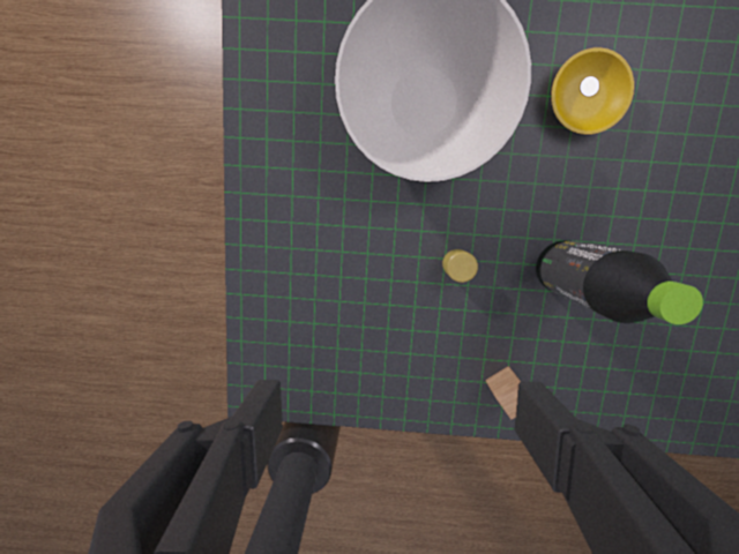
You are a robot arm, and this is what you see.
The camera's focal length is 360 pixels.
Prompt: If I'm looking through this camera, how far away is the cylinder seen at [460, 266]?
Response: Approx. 41.2 cm.

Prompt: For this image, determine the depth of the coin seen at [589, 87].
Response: Approx. 39.6 cm.

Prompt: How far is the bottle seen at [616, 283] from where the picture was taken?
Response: Approx. 30.3 cm.

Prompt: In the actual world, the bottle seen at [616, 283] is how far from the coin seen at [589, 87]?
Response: Approx. 23.8 cm.

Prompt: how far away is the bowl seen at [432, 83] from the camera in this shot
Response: Approx. 40.4 cm.

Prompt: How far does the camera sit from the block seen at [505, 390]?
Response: Approx. 43.0 cm.

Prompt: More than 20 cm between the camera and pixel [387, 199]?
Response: Yes.

